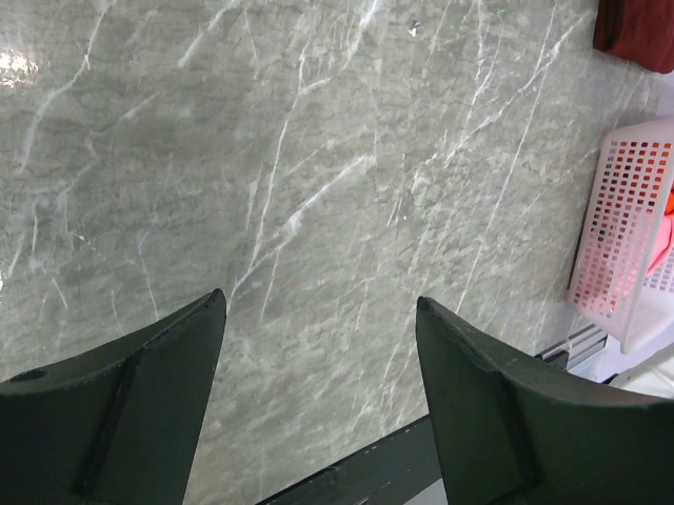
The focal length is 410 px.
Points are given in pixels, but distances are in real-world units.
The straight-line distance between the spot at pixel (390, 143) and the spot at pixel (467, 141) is 11 cm.
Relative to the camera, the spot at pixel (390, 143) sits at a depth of 35 cm.
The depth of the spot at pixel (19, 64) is 20 cm.
